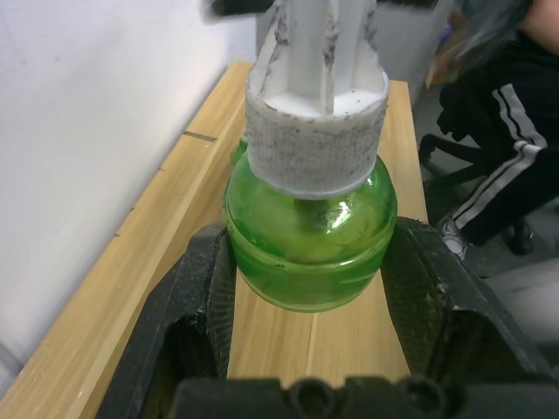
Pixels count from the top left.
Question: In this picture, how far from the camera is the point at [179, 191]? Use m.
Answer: Somewhere near 0.35 m.

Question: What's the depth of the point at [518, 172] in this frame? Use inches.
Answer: The camera is 33 in from the point at [518, 172].

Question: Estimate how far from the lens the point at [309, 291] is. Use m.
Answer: Somewhere near 0.08 m.

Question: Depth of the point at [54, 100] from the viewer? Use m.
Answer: I'd estimate 0.23 m.

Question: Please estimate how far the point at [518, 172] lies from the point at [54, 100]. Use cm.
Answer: Close to 96 cm.

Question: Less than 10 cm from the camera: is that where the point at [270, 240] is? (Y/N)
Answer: Y

